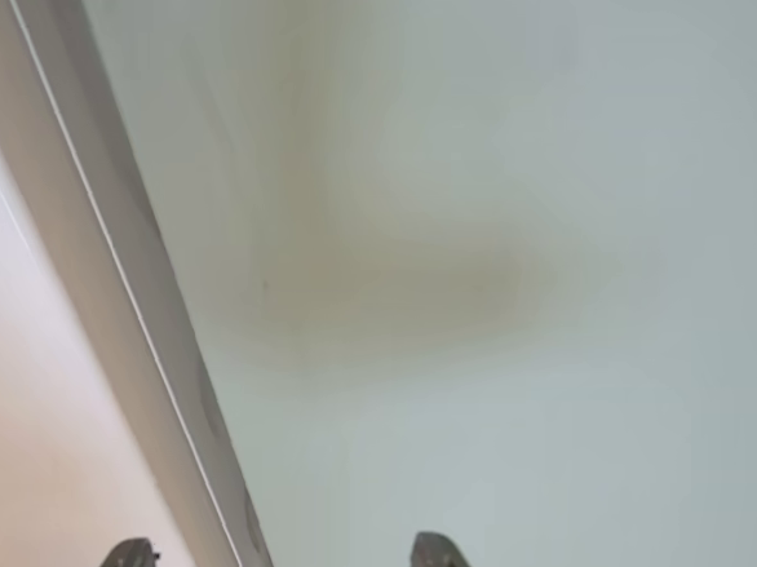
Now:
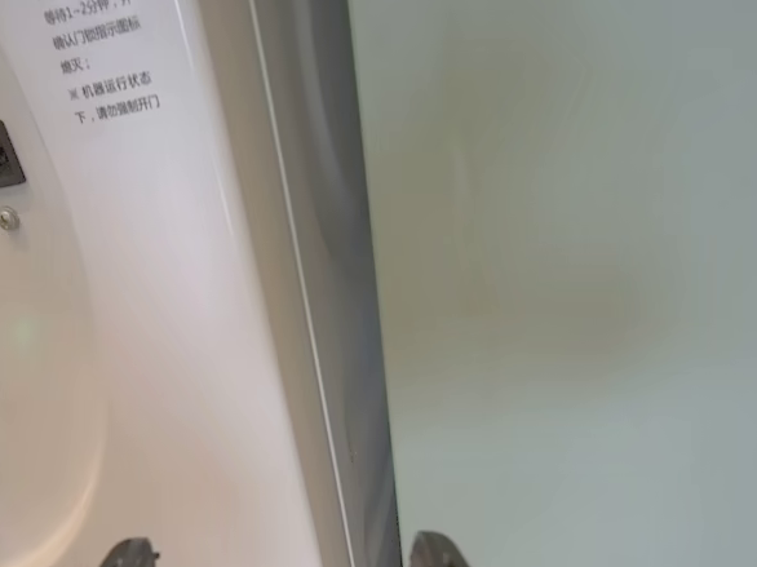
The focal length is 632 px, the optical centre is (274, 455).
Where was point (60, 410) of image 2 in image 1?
out of view
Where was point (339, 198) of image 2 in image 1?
[120, 179]
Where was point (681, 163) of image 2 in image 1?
[427, 115]
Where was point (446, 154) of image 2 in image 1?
[206, 126]
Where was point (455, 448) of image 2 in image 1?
[284, 416]
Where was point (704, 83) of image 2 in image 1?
[431, 35]
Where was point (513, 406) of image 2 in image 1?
[328, 368]
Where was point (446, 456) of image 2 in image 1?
[278, 424]
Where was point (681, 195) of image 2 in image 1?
[434, 147]
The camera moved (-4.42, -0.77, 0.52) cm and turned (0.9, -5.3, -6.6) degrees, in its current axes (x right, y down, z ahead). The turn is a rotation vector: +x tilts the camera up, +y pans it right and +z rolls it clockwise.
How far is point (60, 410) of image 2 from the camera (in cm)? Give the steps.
In image 1: out of view, so can't triangulate
Depth ≈ 30.8 cm
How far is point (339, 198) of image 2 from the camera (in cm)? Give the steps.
In image 1: (120, 179)
Lens distortion: small
Without the rotation = (120, 179) rotated by (-0.9, 5.3, 6.6) degrees = (213, 183)
Shift in x = 213 − 339 = -126 px
Pixels from centre = 213 − 274 = -61 px
Depth = (focal length × move right − pixels from centre × move ahead) ÷ shift = (632 × (-4.42) − (-61) × 0.52) ÷ (-126) = (-2793.44 − (-31.72)) ÷ (-126) = -2761.72 ÷ (-126) = 21.9 cm
